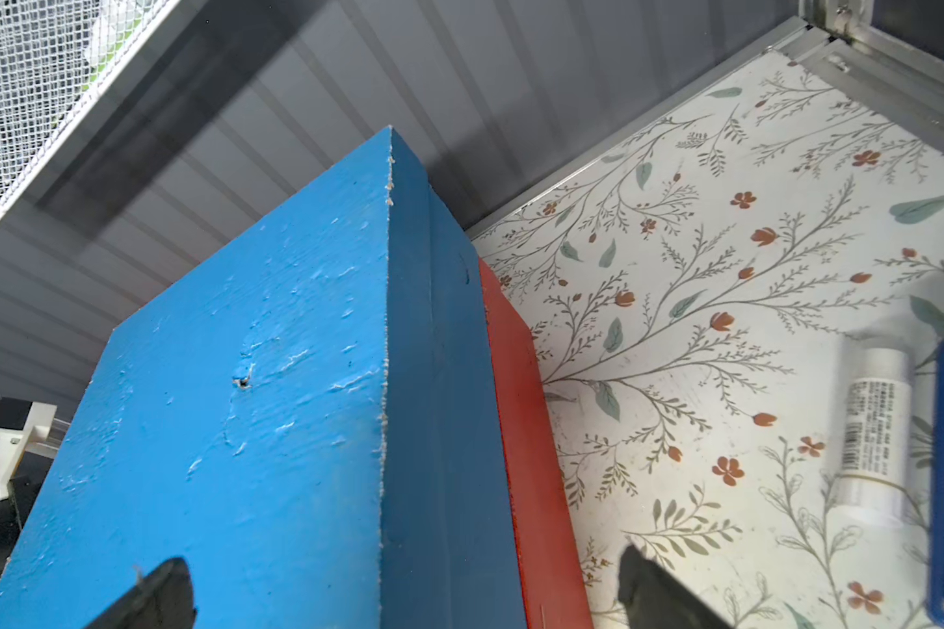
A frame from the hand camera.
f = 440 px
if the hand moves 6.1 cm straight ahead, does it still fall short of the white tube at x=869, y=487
Yes

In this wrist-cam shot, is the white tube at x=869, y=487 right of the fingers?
Yes

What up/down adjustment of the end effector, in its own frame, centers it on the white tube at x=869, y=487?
Down by 8.2 cm

